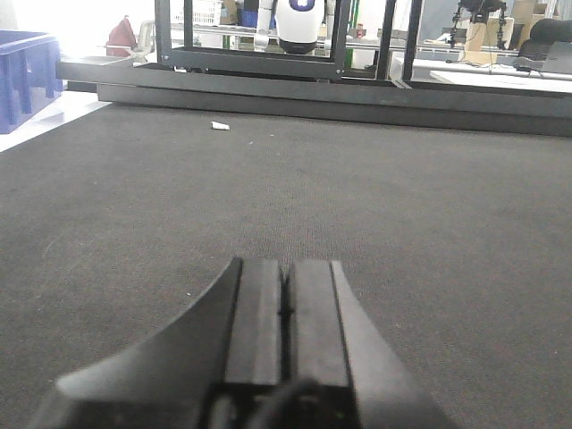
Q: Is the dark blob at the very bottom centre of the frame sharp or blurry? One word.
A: Blurry
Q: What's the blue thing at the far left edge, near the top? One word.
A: Bin
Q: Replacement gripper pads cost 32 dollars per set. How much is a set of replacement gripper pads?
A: A set costs 32 dollars.
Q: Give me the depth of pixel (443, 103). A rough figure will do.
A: 94cm
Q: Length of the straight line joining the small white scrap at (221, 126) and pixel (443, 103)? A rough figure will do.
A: 47cm
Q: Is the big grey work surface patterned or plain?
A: It's plain grey with a few tiny light specks.
